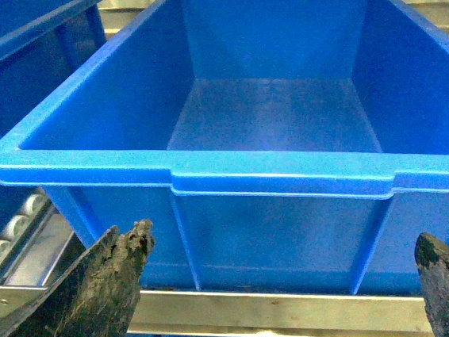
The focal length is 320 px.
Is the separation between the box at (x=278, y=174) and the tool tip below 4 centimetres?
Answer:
Nope.
